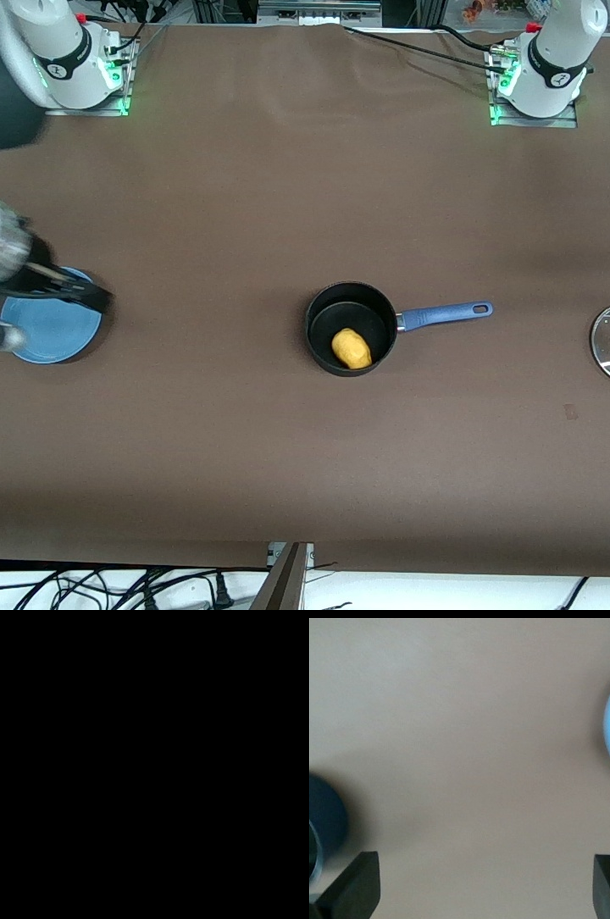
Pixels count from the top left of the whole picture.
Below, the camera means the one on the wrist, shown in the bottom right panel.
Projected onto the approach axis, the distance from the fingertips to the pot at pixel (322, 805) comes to 34.2cm.
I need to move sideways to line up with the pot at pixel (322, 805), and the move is 25.6cm to the left.
